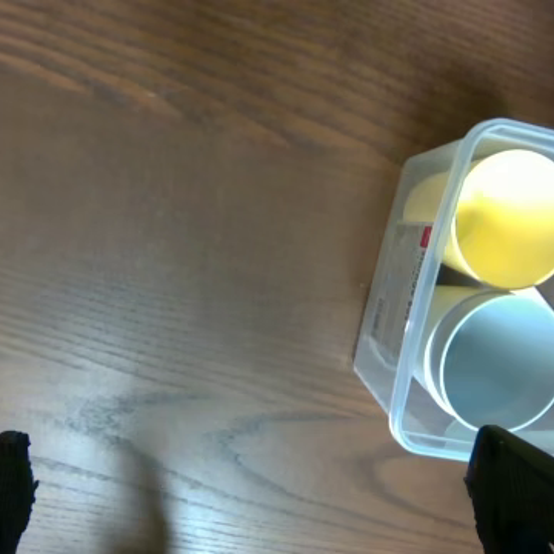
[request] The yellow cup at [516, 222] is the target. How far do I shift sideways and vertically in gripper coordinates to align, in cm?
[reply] Right: 17 cm; down: 3 cm.
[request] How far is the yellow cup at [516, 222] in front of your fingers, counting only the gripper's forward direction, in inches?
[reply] 9 in.
